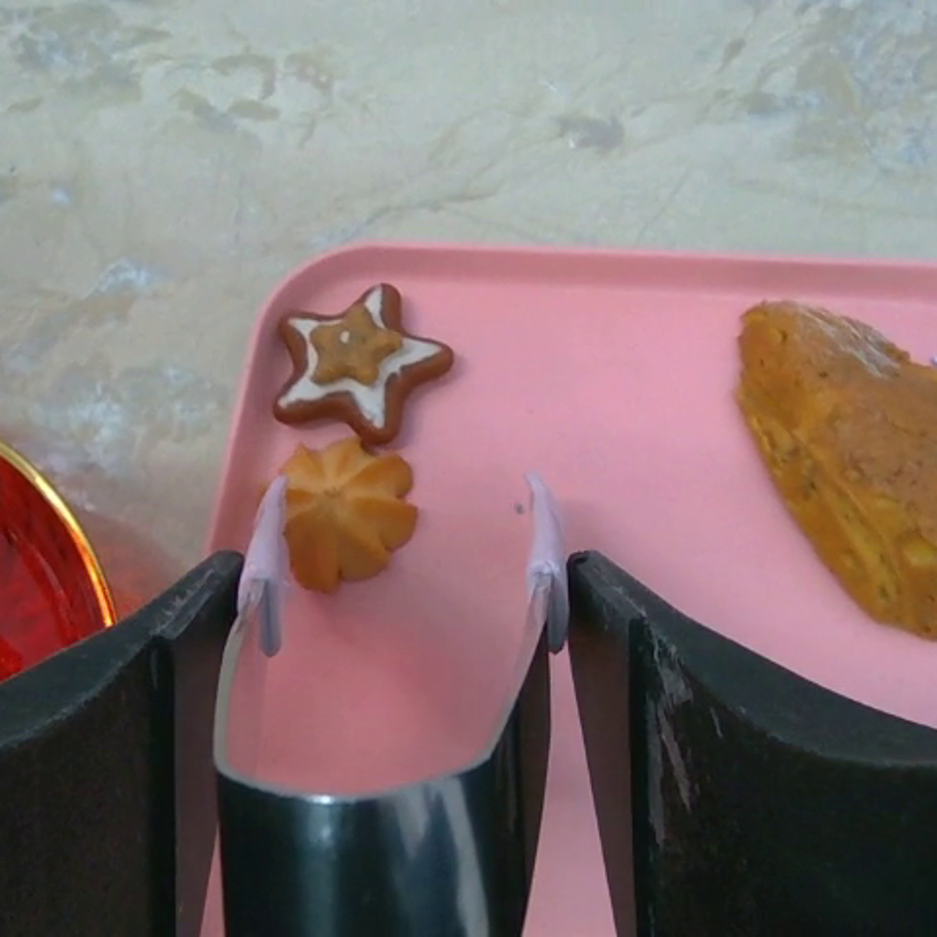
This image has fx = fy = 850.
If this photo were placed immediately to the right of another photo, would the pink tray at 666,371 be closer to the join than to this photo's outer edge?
no
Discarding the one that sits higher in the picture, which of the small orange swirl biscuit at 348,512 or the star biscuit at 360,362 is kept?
the small orange swirl biscuit
